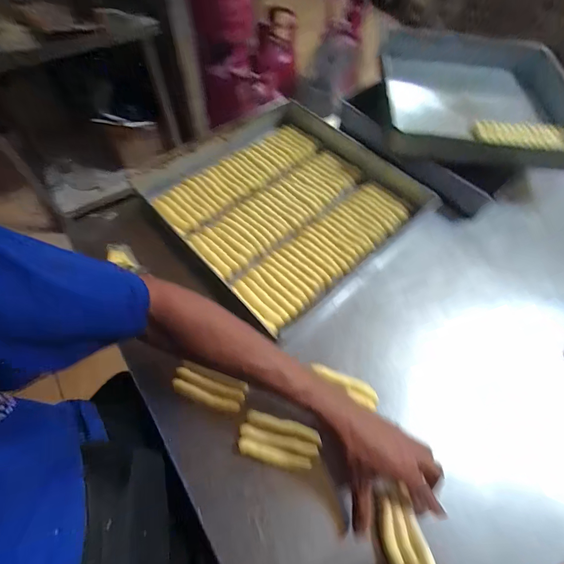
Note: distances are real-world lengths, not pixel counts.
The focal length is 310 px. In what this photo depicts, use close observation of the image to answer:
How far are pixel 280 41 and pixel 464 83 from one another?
1.56 m

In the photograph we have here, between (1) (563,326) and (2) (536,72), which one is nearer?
(1) (563,326)

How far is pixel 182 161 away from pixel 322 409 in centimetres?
56.2

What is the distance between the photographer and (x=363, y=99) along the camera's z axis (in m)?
0.76

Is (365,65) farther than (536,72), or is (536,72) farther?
(365,65)

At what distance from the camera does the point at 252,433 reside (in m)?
0.40

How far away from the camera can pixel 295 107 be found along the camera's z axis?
2.349 ft

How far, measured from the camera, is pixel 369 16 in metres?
2.14

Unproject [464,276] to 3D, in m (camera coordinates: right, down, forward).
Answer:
(0.335, -0.011, 0.562)

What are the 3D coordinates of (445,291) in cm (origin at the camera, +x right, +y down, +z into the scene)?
(29.6, 1.6, 55.3)

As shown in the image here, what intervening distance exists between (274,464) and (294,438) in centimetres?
3.9

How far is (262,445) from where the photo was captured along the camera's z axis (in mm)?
393

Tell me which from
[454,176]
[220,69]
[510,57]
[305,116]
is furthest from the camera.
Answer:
[220,69]

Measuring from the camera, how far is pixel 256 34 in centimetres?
181.8

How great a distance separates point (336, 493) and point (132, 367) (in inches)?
12.50

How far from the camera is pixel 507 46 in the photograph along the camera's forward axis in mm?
846

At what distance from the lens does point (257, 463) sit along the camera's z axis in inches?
15.41

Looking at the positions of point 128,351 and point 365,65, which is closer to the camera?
point 128,351

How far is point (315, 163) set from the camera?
686 mm

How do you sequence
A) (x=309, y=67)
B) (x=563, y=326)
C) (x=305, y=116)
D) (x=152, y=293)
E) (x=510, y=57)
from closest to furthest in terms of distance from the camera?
(x=152, y=293) < (x=563, y=326) < (x=305, y=116) < (x=510, y=57) < (x=309, y=67)

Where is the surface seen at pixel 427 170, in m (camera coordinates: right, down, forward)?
(0.308, -0.237, 0.649)

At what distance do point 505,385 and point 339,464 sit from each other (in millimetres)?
306

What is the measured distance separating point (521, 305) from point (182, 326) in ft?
1.87
